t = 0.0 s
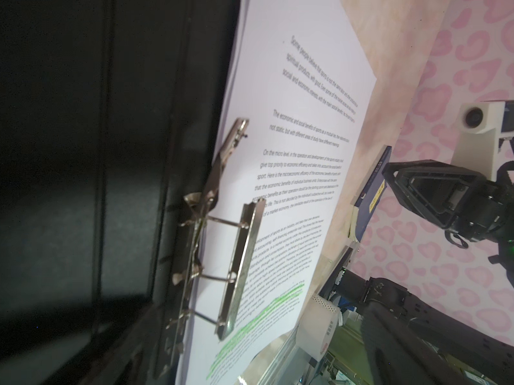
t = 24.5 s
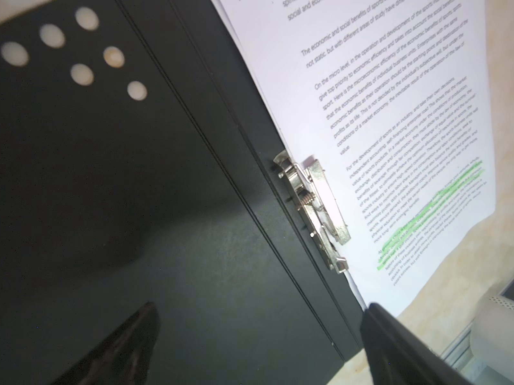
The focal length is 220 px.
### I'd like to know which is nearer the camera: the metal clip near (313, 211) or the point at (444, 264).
The metal clip near (313, 211).

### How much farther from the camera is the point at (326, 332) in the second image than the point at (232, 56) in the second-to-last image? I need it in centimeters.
10.9 cm.

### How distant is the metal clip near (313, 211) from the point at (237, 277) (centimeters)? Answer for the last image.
About 6.7 cm.

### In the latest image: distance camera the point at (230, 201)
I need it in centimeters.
About 13.2 cm.

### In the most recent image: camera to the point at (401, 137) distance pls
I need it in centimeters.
About 17.3 cm.

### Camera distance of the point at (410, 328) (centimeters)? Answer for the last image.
About 24.7 cm.

